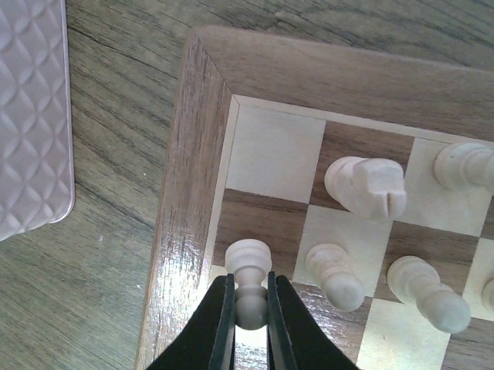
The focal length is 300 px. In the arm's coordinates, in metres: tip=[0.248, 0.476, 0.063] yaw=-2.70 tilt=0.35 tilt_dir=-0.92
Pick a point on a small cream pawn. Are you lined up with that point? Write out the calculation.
Small cream pawn: at (248, 257)
Spot straight below the gripper: (250, 293)
Gap right in the image ≈ -0.001 m
Gap up in the image ≈ 0.009 m
Image right, in the arm's axes = (cos(yaw), sin(yaw)) = (cos(-2.70), sin(-2.70)) = (-0.904, -0.427)
Image up, in the arm's axes = (-sin(yaw), cos(yaw)) = (0.427, -0.904)
Move = gap right * image right + gap up * image up = -0.001 * (-0.904, -0.427) + 0.009 * (0.427, -0.904) = (0.005, -0.008) m
New position = tip + move = (0.248, 0.476) + (0.005, -0.008) = (0.253, 0.468) m
Distance to move = sqrt(0.005^2 + (-0.008)^2) = 0.009 m
Lined up (within 0.02 m)? 0.009 < 0.02, so yes
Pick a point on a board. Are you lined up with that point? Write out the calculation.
Board: at (272, 107)
Spot straight below the gripper: (250, 293)
Gap right in the image ≈ 0.006 m
Gap up in the image ≈ 0.060 m
Image right, in the arm's axes = (cos(yaw), sin(yaw)) = (cos(-2.70), sin(-2.70)) = (-0.904, -0.427)
Image up, in the arm's axes = (-sin(yaw), cos(yaw)) = (0.427, -0.904)
Move = gap right * image right + gap up * image up = 0.006 * (-0.904, -0.427) + 0.060 * (0.427, -0.904) = (0.020, -0.057) m
New position = tip + move = (0.248, 0.476) + (0.020, -0.057) = (0.268, 0.419) m
Distance to move = sqrt(0.020^2 + (-0.057)^2) = 0.060 m
Lined up (within 0.02 m)? 0.060 >= 0.02, so no
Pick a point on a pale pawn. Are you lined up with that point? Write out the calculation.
Pale pawn: at (414, 280)
Spot straight below the gripper: (250, 293)
Gap right in the image ≈ 0.052 m
Gap up in the image ≈ 0.003 m
Image right, in the arm's axes = (cos(yaw), sin(yaw)) = (cos(-2.70), sin(-2.70)) = (-0.904, -0.427)
Image up, in the arm's axes = (-sin(yaw), cos(yaw)) = (0.427, -0.904)
Move = gap right * image right + gap up * image up = 0.052 * (-0.904, -0.427) + 0.003 * (0.427, -0.904) = (-0.046, -0.025) m
New position = tip + move = (0.248, 0.476) + (-0.046, -0.025) = (0.202, 0.451) m
Distance to move = sqrt((-0.046)^2 + (-0.025)^2) = 0.052 m
Lined up (within 0.02 m)? 0.052 >= 0.02, so no
